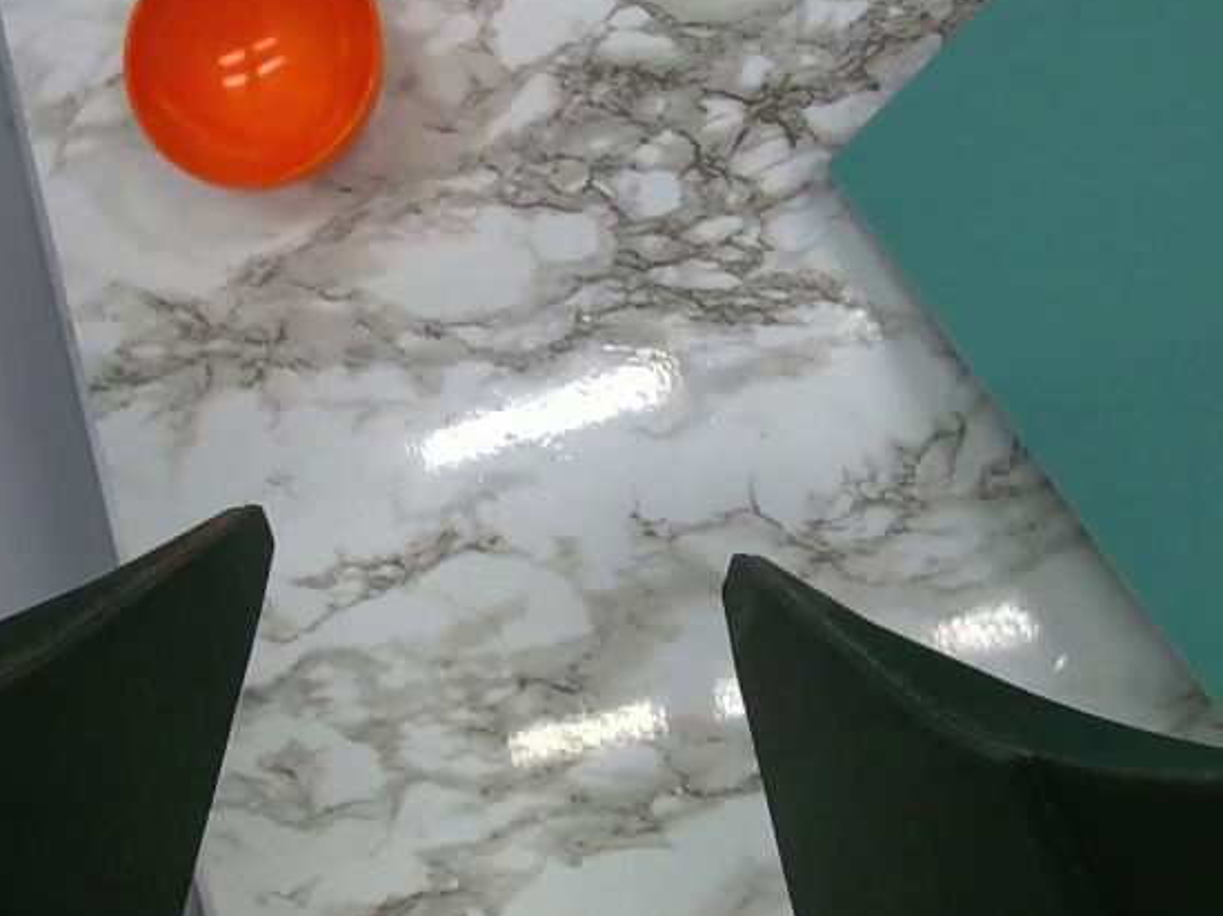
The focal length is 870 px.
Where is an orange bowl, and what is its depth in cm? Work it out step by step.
Pixel: (252, 34)
Endpoints: (125, 53), (381, 53)
Size in the image = 381 - 125 = 256 px
True size ~ 11.1 cm
Distance = focal length * true size / size in the image = 870 * 11.1 / 256 = 37.7 cm
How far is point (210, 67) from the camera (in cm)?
39.4
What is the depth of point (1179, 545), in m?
0.297
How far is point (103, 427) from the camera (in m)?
0.430
